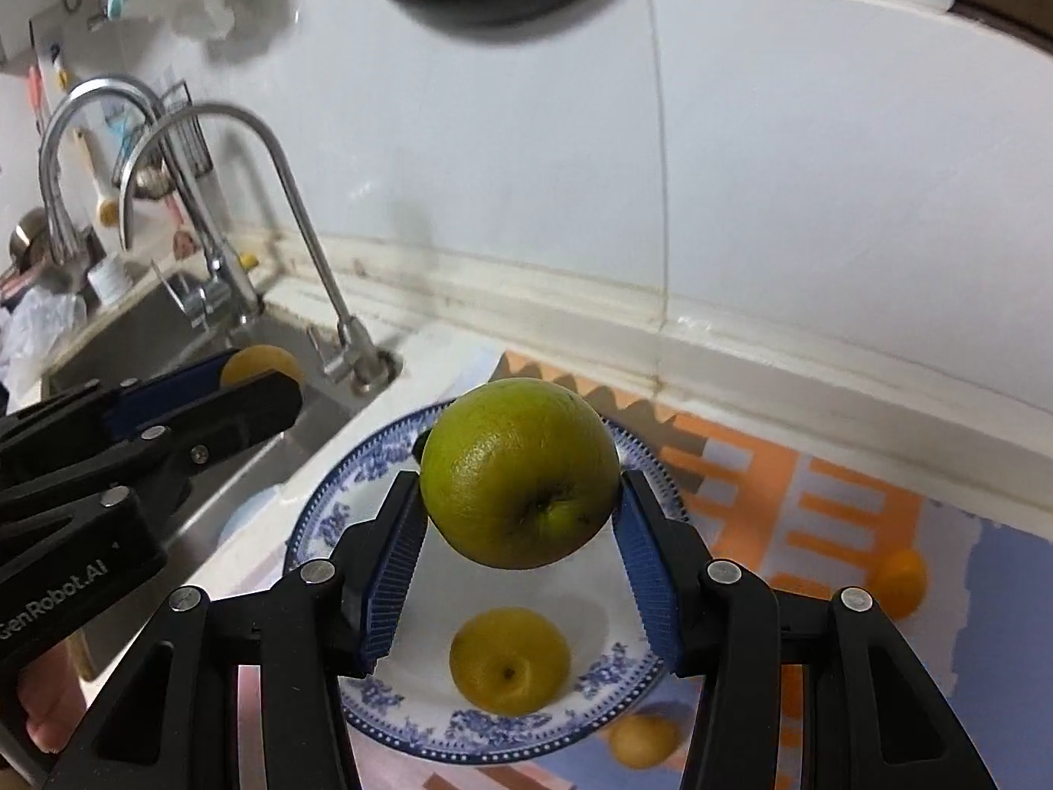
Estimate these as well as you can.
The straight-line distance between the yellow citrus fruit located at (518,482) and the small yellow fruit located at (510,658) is 0.102 m.
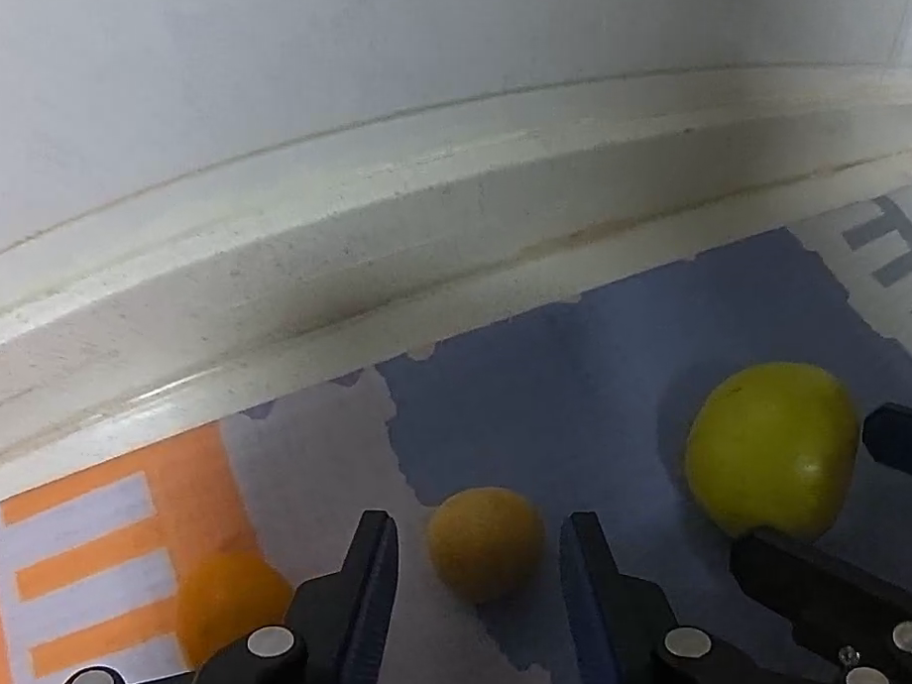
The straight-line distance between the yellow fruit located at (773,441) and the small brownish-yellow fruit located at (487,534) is 0.068 m.
